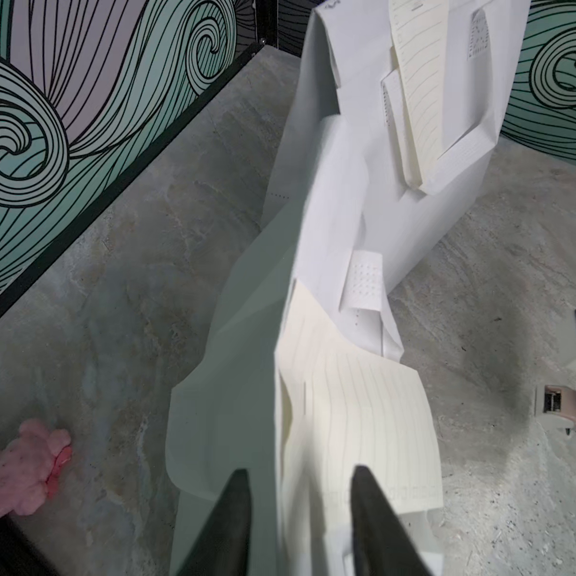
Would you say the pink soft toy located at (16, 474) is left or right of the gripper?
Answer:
Left.
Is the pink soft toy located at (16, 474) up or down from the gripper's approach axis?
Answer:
Down.
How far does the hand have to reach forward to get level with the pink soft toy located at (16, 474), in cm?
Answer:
10.7 centimeters.
